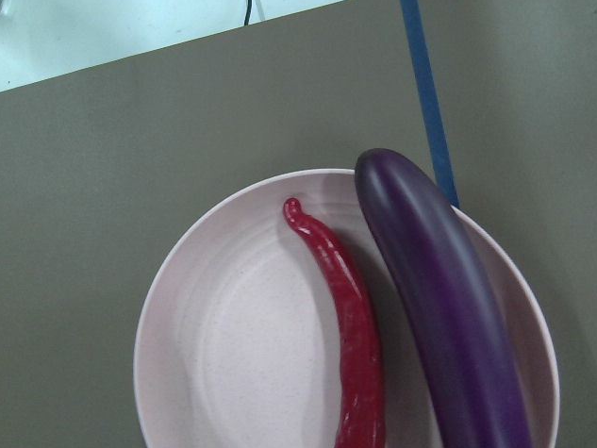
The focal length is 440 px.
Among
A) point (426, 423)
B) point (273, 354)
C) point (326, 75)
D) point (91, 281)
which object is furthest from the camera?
point (91, 281)

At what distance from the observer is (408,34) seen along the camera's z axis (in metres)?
0.268

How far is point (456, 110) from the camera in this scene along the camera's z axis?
0.258 m

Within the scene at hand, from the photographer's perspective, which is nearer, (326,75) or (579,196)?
(579,196)

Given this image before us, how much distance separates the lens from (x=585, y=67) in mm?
246

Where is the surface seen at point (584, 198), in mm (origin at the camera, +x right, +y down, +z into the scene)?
(156, -14, 239)

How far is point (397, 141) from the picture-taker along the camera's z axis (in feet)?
0.863

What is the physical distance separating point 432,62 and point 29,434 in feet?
1.186

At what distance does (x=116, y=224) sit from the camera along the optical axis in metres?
0.301

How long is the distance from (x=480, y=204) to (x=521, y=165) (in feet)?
0.102

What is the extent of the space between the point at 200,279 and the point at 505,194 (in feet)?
0.596

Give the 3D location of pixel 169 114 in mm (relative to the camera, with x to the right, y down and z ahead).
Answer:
(-88, -74, 299)

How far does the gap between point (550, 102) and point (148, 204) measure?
25.5cm

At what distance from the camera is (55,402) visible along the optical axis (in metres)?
0.298

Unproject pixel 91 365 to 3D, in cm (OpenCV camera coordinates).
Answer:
(-13.9, 9.5, 29.5)

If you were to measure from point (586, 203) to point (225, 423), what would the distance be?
0.778ft

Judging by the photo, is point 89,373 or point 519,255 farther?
point 89,373

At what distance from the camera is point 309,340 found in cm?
25.2

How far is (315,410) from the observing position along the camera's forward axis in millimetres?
246

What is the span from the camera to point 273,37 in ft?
0.941

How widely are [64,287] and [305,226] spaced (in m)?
0.182

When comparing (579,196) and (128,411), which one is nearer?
(579,196)

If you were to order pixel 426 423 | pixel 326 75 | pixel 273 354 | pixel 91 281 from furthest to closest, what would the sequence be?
pixel 91 281, pixel 326 75, pixel 273 354, pixel 426 423
